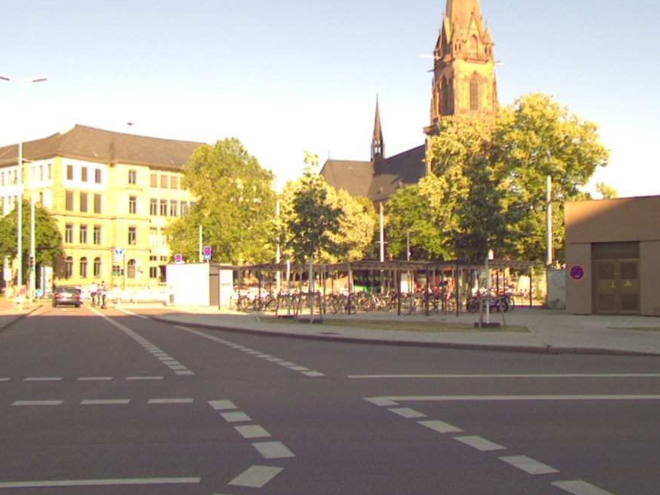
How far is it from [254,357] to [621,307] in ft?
67.6

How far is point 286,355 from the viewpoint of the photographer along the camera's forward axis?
566 inches

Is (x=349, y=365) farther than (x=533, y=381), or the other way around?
(x=349, y=365)

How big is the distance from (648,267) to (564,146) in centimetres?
4642

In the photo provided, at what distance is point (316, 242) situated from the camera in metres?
27.3

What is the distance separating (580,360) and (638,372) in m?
2.33

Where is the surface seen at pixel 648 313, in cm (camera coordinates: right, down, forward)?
(1216, 247, 2924)

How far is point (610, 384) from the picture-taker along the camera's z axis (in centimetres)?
1001

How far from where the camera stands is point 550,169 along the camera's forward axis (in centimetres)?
7525

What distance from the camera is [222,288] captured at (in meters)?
50.3

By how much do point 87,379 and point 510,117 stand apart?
236 feet

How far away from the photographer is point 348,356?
14.4 m

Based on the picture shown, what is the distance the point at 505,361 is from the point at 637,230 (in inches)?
716

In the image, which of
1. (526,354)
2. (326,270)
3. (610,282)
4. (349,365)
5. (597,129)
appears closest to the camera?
(349,365)

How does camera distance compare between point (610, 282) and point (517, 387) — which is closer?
point (517, 387)

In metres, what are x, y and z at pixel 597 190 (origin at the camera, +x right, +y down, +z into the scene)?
(26.66, -5.54, 76.18)

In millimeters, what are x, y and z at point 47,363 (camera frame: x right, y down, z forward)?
(-4772, 1910, 12432)

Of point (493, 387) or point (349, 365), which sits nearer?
point (493, 387)

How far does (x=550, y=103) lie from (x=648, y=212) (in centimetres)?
5094

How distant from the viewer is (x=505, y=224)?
25.5 metres

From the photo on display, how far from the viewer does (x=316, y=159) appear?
27490 mm

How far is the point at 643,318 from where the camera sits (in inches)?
1163

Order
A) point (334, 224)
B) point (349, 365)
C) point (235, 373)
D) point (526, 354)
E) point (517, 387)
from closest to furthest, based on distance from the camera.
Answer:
1. point (517, 387)
2. point (235, 373)
3. point (349, 365)
4. point (526, 354)
5. point (334, 224)
